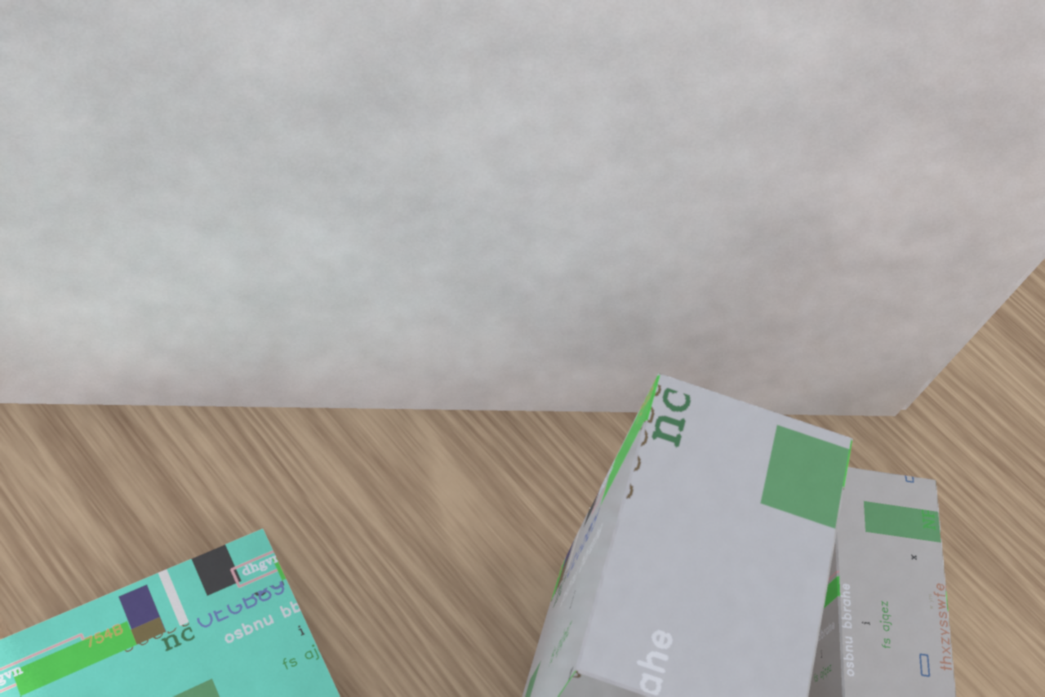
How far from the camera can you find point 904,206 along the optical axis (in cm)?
43.6

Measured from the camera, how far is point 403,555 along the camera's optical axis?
1.697 ft

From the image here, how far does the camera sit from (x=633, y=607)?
33.7 centimetres

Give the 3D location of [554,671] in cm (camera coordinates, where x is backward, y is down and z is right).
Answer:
(-38.5, 10.2, 1.0)

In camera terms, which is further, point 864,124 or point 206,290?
point 206,290

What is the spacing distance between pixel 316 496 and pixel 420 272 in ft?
0.415

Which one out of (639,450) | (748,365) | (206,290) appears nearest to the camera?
(639,450)

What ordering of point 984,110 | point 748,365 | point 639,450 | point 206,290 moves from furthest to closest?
1. point 748,365
2. point 206,290
3. point 984,110
4. point 639,450

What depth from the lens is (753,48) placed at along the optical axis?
361 mm

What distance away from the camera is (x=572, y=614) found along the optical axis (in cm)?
38.9

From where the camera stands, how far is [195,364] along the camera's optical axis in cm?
50.5

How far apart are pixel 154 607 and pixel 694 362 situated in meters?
0.244

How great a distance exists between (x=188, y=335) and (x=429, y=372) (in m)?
0.102

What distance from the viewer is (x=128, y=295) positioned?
457 millimetres

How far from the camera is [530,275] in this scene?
46.1cm

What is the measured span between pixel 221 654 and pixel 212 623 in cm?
1.3

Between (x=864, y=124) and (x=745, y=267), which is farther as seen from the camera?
(x=745, y=267)

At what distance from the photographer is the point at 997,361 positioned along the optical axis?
2.012ft

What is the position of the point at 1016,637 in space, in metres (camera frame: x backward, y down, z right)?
(-0.540, 0.128, 0.219)

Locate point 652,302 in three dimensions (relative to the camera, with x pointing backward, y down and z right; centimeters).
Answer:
(-48.3, -1.8, 5.2)

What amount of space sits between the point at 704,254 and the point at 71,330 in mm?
247

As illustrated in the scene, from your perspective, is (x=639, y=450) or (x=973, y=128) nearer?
(x=639, y=450)

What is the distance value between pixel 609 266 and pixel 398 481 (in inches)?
5.72
